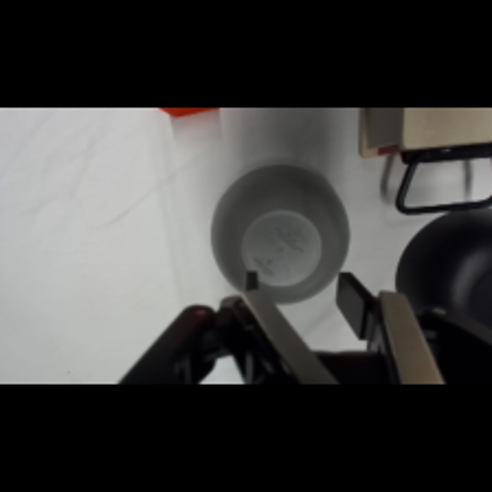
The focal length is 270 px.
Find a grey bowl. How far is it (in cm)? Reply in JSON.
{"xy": [286, 225], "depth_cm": 27.8}
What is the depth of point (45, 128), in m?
0.327
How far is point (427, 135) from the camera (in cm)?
21.2
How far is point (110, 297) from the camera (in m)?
0.378
